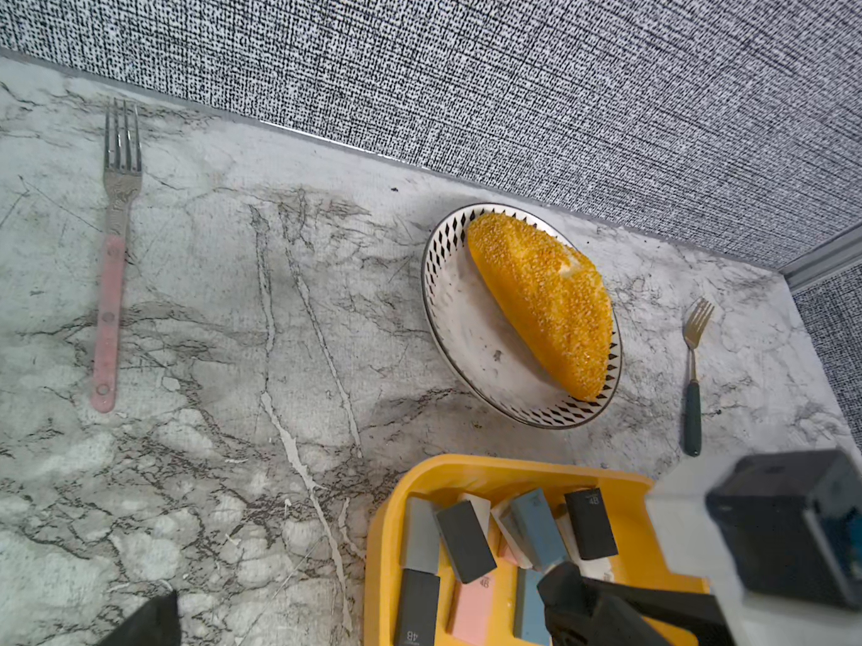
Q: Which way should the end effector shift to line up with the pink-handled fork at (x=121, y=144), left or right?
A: left
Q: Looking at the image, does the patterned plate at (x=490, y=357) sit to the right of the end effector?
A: yes
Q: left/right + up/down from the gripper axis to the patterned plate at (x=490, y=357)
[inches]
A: right by 3.9, down by 2.5
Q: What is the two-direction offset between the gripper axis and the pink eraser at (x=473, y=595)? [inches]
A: right by 2.6, down by 6.4
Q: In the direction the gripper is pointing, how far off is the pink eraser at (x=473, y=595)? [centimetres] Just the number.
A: 12.7
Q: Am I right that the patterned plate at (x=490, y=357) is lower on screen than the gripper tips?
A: no
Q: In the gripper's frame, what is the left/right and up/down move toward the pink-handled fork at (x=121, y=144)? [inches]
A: left by 7.4, up by 3.6
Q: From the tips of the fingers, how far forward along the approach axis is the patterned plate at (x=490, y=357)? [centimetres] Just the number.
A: 26.8
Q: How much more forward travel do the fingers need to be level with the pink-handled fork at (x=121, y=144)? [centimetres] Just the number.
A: 29.0
